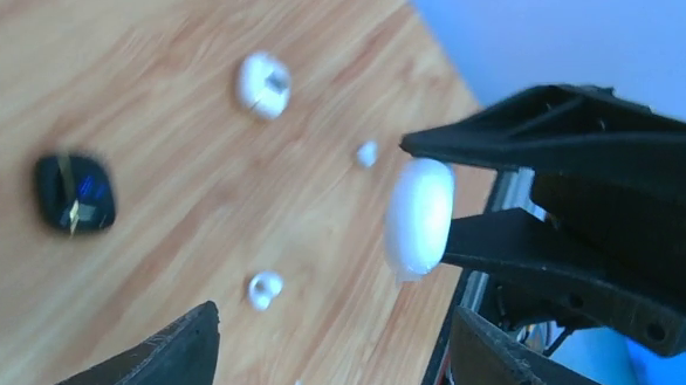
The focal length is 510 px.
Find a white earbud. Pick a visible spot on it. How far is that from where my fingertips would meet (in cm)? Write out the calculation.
Where the fingertips would meet: pixel (333, 314), depth: about 14.9 cm
White earbud: pixel (420, 210), depth: about 18.3 cm
Forward = object depth - fingertip depth = 18.3 - 14.9 = 3.4 cm
Right of the fingertips: about 3.1 cm
Down from the fingertips: about -3.4 cm
Straight-line distance = sqrt(forward^2 + right^2 + down^2) = sqrt(3.4^2 + 3.1^2 + (-3.4)^2) = 5.7 cm
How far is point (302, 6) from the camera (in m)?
0.53
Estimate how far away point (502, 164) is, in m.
0.20
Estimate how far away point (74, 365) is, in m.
0.29
